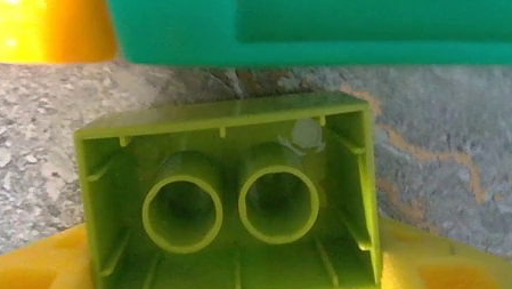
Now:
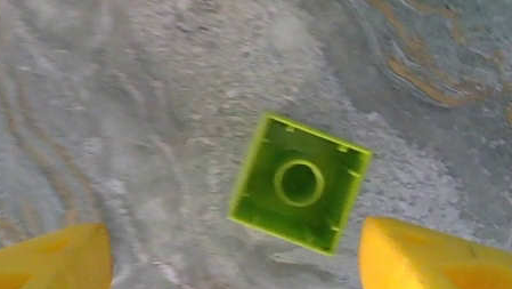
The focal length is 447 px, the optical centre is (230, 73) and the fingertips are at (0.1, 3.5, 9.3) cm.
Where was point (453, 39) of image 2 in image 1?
[471, 197]
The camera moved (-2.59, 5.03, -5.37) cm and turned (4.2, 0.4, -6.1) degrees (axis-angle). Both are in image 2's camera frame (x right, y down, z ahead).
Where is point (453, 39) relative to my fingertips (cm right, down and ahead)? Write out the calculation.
Same point in image 1: (471, 197)
Lens distortion: small
Without the rotation = (471, 197) rotated by (-4.2, -0.4, 6.1) degrees = (456, 258)
Shift in y = 258 - 39 = 219 px
Pixels from centre = 258 - 73 = 185 px
Depth = (focal length * move down - pixels from centre * move ahead) / shift = (447 * 5.03 - 185 * (-5.37)) / 219 = (2248.41 - (-993.45)) / 219 = 3241.86 / 219 = 14.8 cm
Right of the camera = (x - centre x) * depth / focal length = (453 - 230) * 14.8 / 447 = 7.4 cm
Down from the camera = (y - centre y) * depth / focal length = (39 - 73) * 14.8 / 447 = -1.1 cm
Offset = (right, down, depth) - fingertips = (7.4, -1.1, 14.8) - (0.1, 3.5, 9.3) = (7.3, -4.6, 5.5) cm
Between the fingers? no
